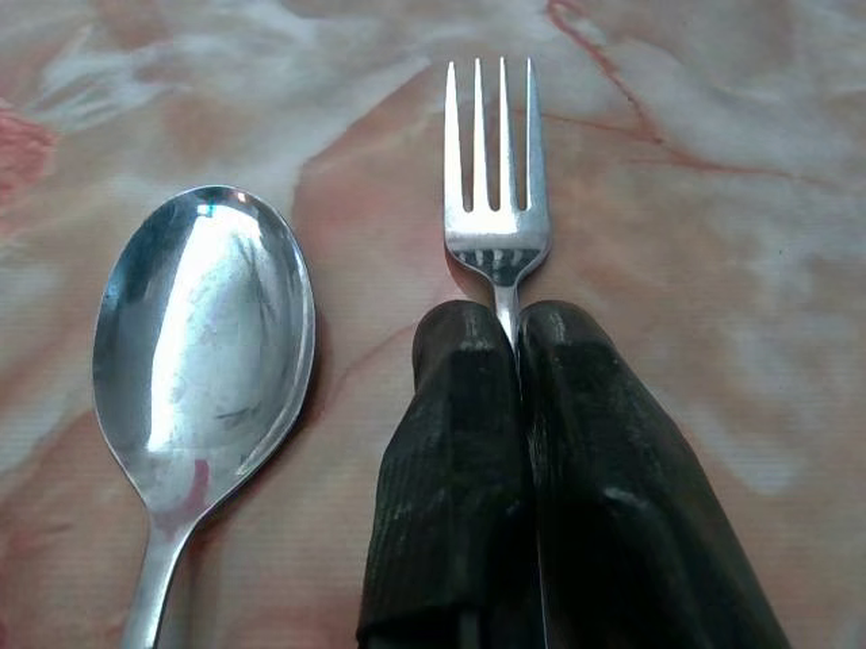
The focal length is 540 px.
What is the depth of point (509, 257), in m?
0.123
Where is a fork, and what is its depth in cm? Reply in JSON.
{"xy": [498, 231], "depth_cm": 12.6}
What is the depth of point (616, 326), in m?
0.112
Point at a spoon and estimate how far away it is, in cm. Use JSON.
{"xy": [204, 352], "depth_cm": 10.1}
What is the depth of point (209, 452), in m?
0.092
